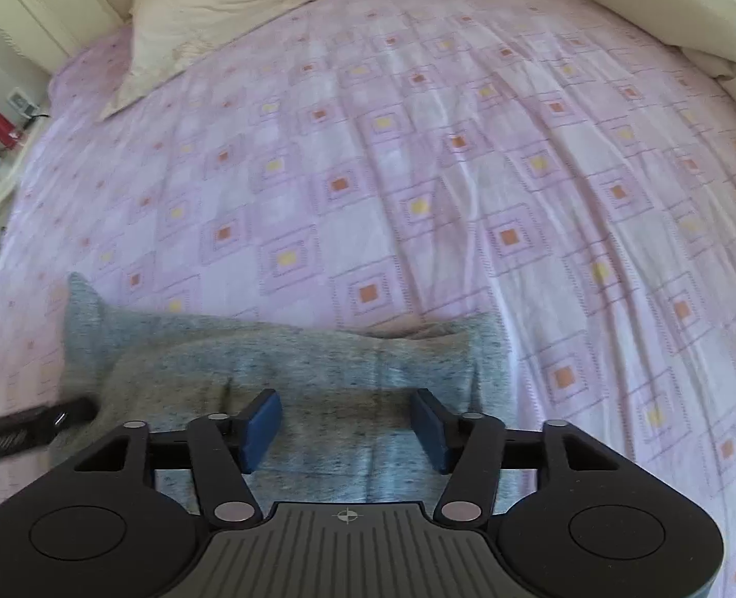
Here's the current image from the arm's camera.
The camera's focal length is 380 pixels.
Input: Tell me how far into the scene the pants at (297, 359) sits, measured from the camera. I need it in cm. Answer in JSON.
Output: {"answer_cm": 16.5}
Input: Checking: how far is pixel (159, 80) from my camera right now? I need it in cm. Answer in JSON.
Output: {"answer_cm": 41.3}
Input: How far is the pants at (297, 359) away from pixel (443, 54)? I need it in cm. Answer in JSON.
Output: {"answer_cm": 29.2}
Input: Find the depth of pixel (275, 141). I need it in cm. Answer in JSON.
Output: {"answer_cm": 28.2}
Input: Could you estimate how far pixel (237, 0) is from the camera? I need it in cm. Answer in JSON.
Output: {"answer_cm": 40.0}
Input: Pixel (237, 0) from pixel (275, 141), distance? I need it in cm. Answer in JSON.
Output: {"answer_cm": 34.1}
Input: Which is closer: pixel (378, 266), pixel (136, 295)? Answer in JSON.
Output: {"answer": "pixel (378, 266)"}
